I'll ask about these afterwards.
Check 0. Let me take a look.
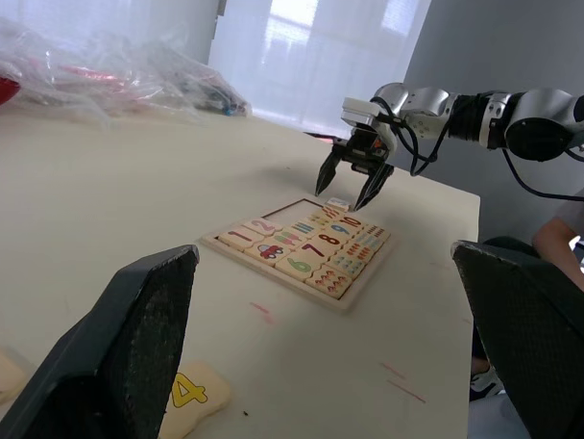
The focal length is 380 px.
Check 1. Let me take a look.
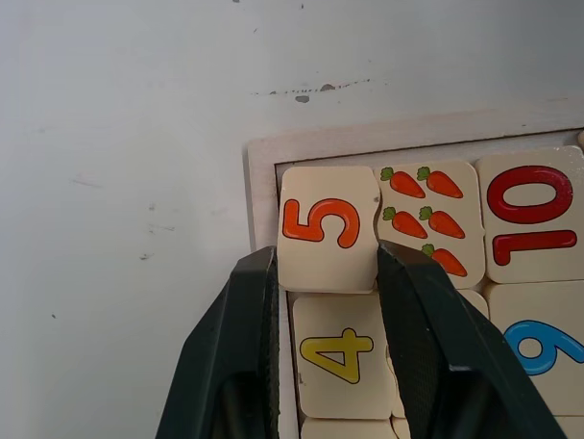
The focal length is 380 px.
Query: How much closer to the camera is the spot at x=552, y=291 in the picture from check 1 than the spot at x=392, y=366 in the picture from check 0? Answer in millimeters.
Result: 118
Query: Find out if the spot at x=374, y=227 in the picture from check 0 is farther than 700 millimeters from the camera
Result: No.
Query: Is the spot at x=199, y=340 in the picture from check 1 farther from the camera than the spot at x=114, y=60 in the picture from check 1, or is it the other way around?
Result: spot at x=114, y=60 in the picture from check 1
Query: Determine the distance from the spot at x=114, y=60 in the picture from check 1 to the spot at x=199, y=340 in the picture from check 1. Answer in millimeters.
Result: 103
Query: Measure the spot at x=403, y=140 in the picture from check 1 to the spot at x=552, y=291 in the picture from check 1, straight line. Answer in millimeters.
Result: 58
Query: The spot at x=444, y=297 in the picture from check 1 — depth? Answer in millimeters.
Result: 70
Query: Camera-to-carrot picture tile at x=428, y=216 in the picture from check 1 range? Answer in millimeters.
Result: 107
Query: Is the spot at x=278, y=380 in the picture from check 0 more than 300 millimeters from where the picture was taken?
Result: No.
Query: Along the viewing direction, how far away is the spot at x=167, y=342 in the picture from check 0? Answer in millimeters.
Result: 79
